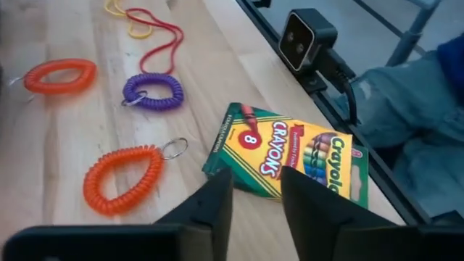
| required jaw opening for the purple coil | 53 mm |
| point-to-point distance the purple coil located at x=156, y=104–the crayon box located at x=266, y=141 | 98 mm |
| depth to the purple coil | 201 mm |
